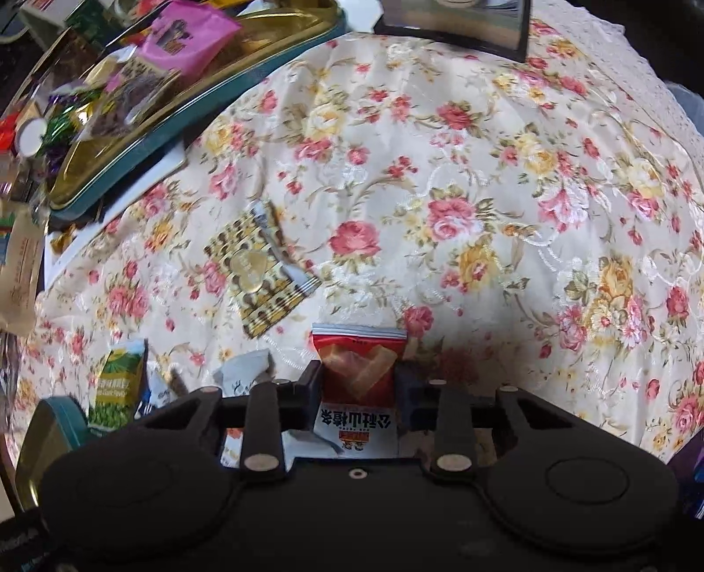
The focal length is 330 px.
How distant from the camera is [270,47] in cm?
18.7

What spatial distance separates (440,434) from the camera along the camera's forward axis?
0.07m

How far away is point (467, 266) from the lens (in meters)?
0.17

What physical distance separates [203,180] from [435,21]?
0.22 m

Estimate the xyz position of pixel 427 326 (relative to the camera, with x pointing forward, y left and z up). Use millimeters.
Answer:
(173, -36, -20)

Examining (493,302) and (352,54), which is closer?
(493,302)

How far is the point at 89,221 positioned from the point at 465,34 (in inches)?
14.25

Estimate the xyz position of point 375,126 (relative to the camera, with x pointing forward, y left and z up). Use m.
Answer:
(0.191, -0.010, 0.103)

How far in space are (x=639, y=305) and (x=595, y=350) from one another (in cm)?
4.5

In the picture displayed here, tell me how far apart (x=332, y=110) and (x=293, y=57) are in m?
0.06

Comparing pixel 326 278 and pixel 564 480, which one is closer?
pixel 564 480

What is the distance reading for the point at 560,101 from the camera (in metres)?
0.17

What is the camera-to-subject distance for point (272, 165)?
20.1cm

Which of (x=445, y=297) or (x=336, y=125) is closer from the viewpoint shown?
(x=445, y=297)

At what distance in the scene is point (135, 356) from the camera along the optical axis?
202mm

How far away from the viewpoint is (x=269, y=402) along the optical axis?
81 millimetres

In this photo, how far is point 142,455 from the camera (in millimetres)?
49

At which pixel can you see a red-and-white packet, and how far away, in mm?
(359,378), 136 mm
